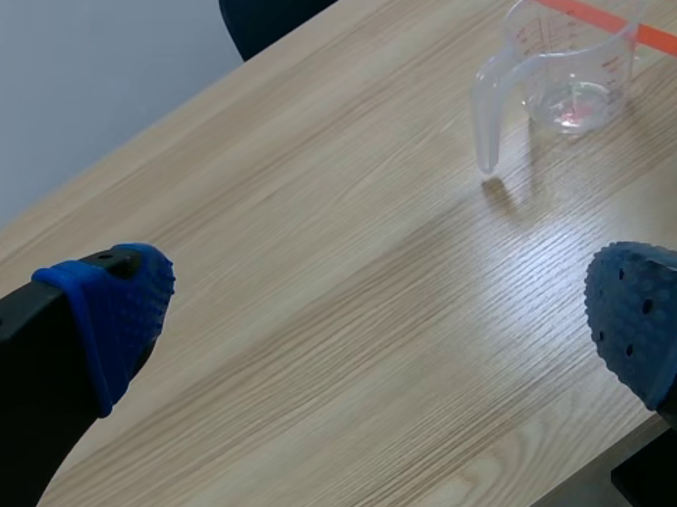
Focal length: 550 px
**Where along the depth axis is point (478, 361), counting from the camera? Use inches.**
~13.4 in

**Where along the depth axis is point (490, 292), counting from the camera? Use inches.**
~14.5 in

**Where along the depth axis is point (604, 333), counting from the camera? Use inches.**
~4.0 in

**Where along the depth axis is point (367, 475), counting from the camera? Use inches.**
~12.8 in

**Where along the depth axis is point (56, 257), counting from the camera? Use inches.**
~23.2 in

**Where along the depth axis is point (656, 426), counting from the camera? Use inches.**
~11.4 in

